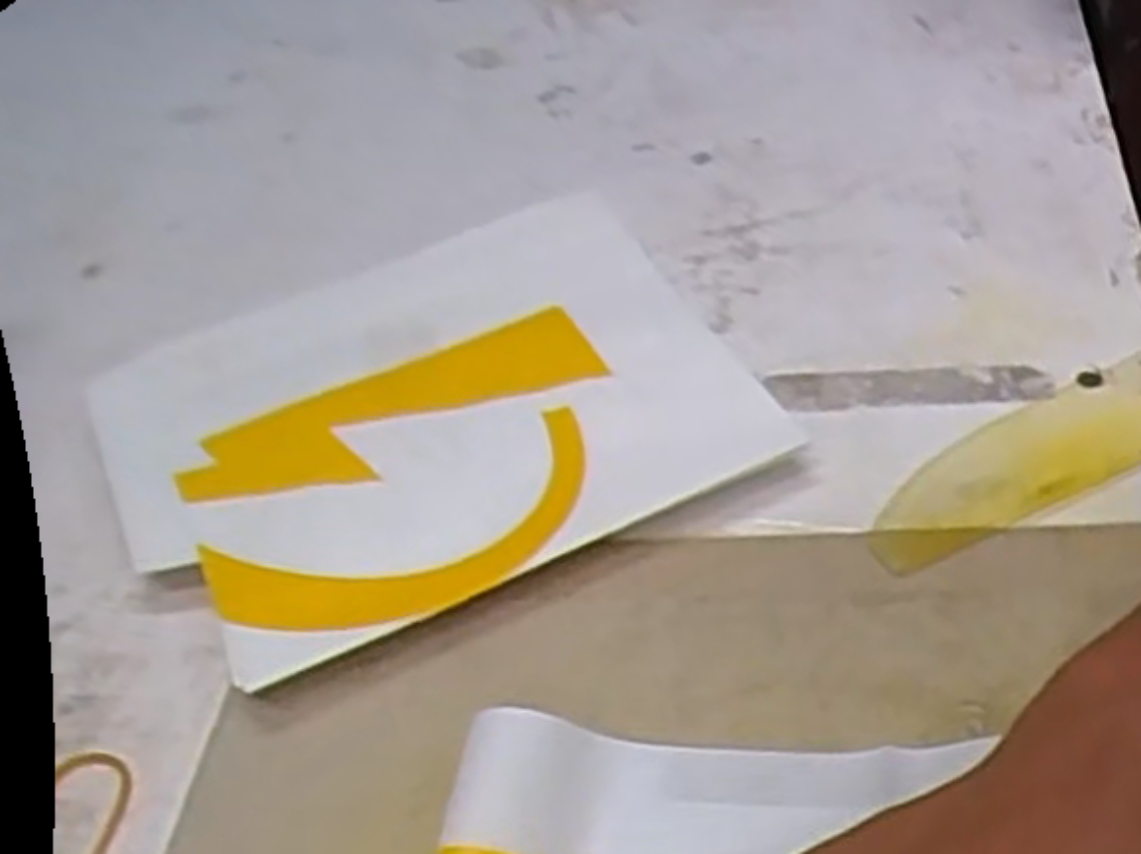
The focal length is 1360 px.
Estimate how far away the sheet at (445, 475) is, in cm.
44.6
